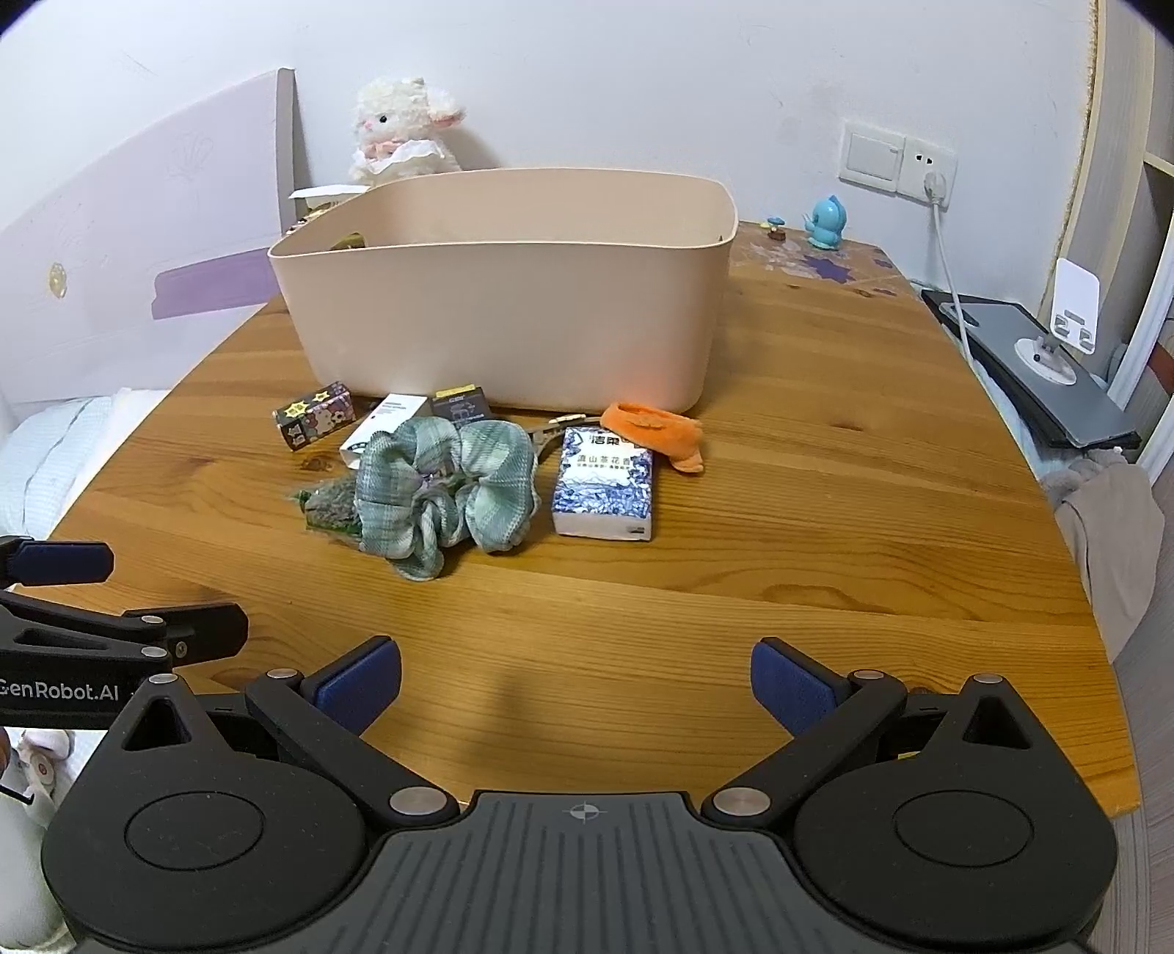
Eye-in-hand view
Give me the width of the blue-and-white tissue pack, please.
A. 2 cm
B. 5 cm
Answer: B.
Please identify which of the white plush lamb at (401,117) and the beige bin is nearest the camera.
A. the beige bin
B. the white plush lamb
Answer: A.
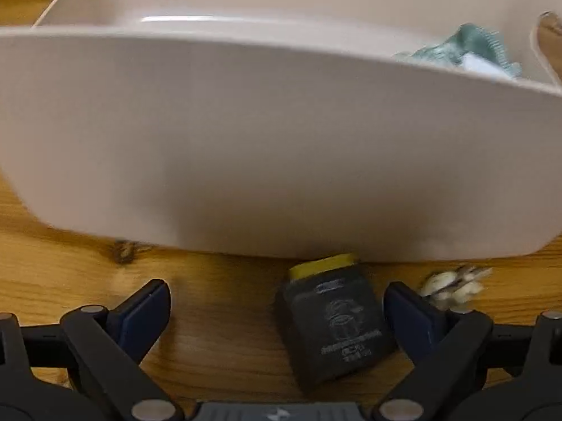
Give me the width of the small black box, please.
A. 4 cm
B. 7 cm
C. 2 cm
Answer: A.
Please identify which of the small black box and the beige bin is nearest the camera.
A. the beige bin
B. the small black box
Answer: A.
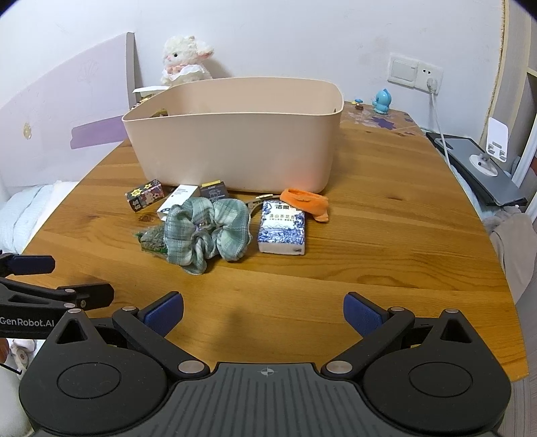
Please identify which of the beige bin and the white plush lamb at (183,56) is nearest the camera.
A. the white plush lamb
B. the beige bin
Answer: B.
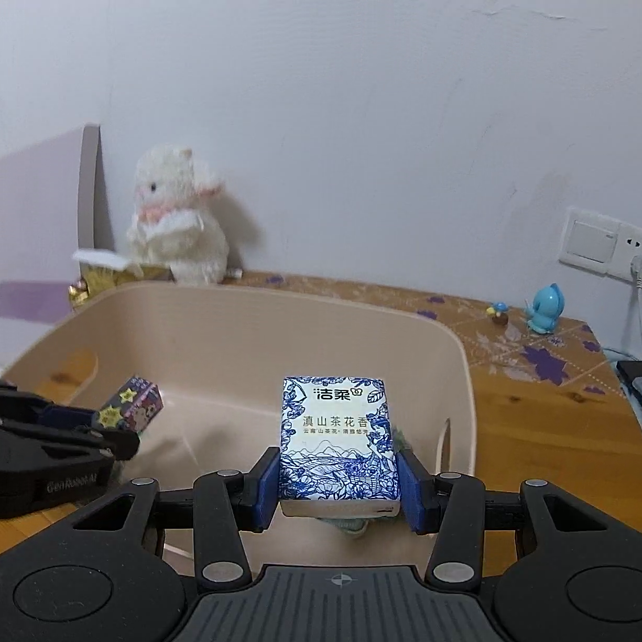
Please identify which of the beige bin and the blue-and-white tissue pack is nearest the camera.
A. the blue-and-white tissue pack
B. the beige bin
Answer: A.
